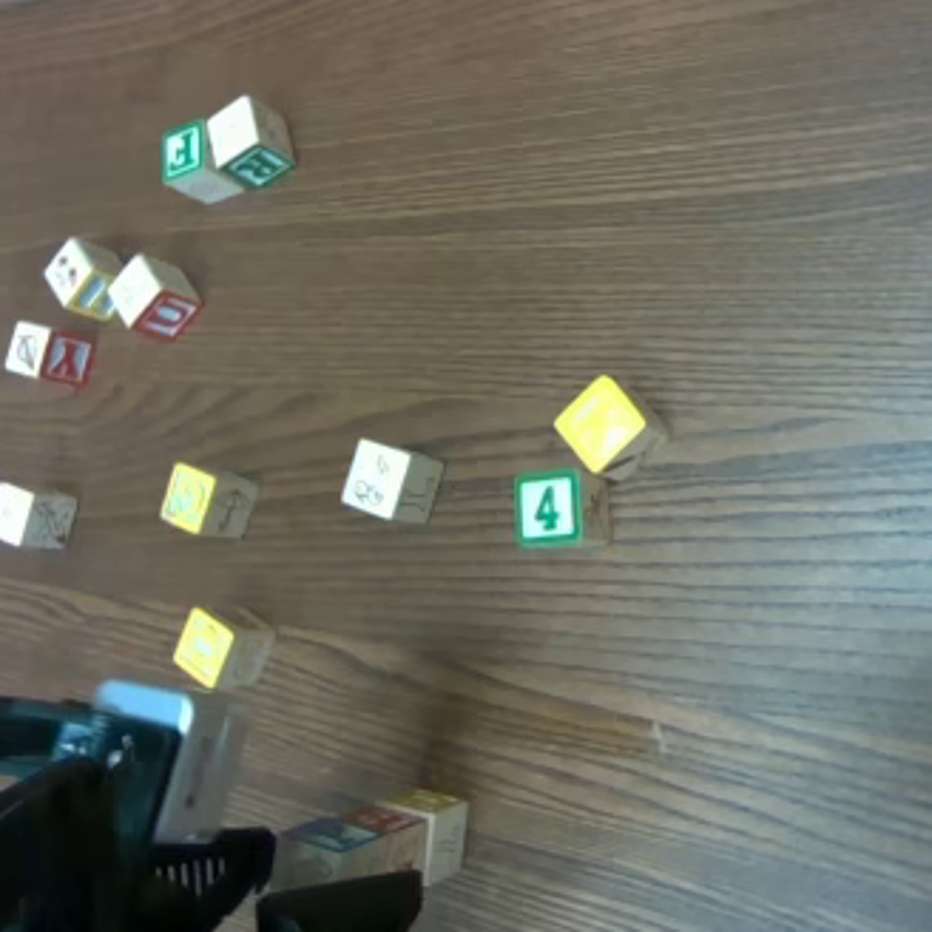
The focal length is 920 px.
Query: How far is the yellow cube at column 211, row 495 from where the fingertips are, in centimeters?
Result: 41
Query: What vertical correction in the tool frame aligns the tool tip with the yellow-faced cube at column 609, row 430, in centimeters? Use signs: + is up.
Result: -7
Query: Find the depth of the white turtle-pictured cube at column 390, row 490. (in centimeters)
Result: 41
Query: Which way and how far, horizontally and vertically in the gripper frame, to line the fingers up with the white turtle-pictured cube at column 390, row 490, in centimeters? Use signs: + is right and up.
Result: [-10, -11]
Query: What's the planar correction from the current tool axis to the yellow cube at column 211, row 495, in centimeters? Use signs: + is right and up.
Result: [-20, -13]
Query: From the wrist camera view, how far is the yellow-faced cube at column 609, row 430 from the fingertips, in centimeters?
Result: 28
